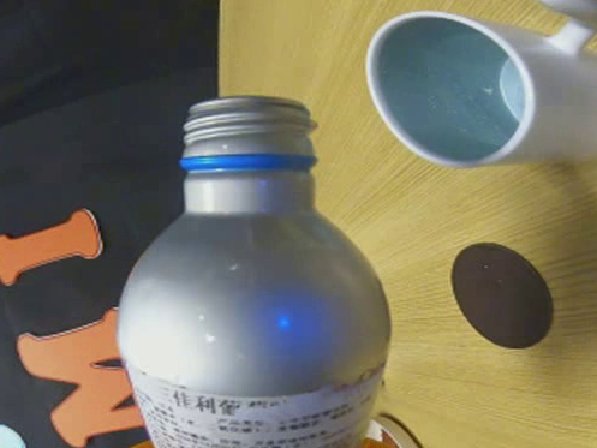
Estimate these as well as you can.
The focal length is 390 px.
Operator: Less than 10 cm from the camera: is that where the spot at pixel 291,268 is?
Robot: Yes
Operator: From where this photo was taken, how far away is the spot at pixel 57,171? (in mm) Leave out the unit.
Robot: 615
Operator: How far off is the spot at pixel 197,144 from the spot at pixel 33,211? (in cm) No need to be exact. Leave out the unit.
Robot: 67
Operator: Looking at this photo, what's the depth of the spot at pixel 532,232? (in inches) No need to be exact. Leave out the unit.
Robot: 7
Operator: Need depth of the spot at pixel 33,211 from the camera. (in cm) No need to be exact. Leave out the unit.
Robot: 59
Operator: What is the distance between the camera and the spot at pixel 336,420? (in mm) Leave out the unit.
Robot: 76
